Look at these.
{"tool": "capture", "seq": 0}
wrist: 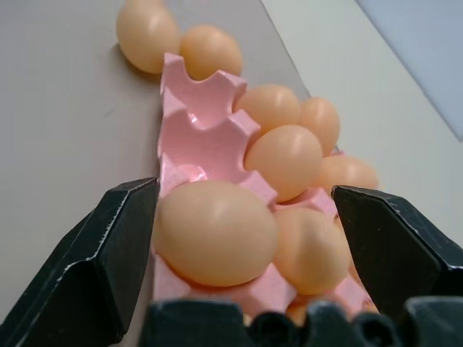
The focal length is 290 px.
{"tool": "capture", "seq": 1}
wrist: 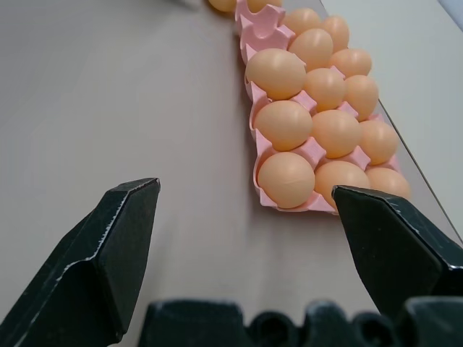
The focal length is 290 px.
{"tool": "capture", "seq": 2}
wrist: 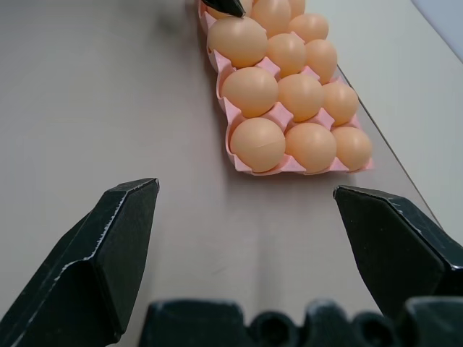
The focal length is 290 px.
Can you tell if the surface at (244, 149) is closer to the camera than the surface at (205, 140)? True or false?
True.

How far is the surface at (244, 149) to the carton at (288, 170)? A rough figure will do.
4 cm.

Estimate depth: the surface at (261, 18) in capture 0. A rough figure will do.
32 cm.

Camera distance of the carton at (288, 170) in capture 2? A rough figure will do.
21 cm.

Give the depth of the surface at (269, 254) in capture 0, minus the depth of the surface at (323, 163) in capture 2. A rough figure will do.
-10 cm.

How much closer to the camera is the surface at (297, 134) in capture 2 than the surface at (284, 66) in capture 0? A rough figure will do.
7 cm.

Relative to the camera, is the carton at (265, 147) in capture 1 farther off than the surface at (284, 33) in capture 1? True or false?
False.

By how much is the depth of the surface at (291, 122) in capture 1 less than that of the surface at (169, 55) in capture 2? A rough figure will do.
5 cm.

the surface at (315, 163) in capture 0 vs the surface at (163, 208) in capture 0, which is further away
The surface at (315, 163) in capture 0.

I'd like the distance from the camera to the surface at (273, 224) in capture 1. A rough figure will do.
21 cm.

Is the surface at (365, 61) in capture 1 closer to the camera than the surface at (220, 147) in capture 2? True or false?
False.

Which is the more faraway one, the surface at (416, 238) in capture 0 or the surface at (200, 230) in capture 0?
The surface at (200, 230) in capture 0.

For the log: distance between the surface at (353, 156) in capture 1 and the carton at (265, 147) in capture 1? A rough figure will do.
8 cm.

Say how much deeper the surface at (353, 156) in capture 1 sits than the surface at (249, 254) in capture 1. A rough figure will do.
4 cm.

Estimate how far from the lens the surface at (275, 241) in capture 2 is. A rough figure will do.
20 cm.

